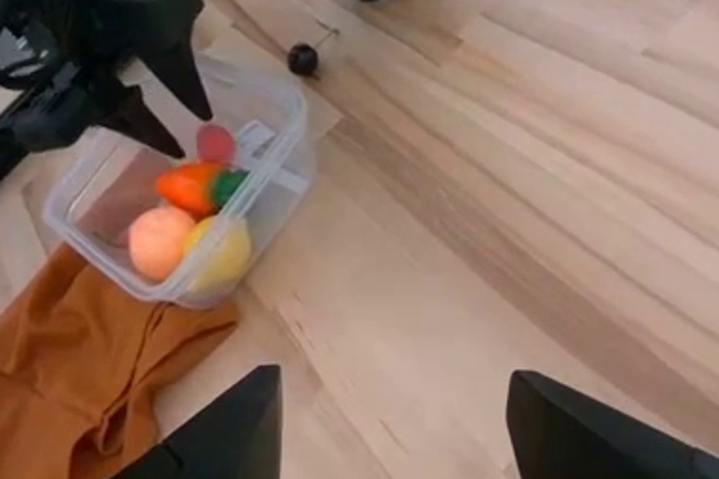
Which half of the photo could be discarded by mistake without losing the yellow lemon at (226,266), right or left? right
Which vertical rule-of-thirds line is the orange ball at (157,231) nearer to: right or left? left
